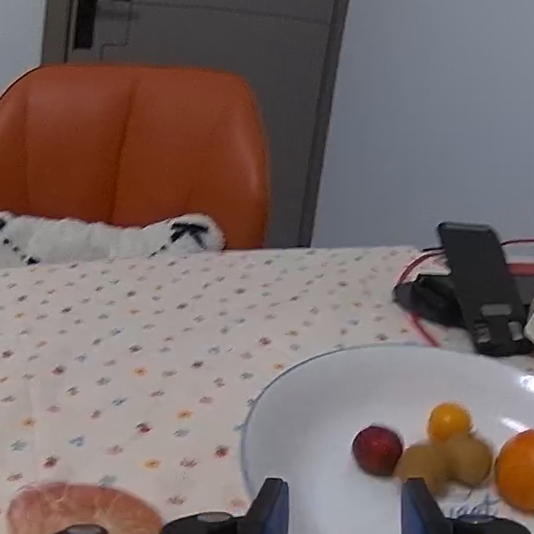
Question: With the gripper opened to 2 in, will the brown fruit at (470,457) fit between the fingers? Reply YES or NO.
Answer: YES.

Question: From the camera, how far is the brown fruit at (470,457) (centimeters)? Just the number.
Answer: 28.5

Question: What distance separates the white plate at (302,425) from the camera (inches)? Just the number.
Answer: 11.3

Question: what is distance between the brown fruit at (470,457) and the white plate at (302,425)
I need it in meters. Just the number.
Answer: 0.084

